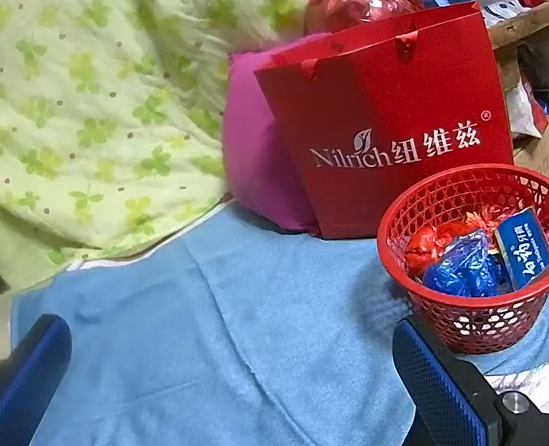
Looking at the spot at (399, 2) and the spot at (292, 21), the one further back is the spot at (292, 21).
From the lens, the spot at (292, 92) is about 0.542 meters away.
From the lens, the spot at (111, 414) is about 0.551 meters away.
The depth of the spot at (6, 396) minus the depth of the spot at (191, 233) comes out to -0.923 meters.
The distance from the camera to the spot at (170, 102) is 1.192 meters.
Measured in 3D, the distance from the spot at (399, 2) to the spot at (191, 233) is 0.716 meters.
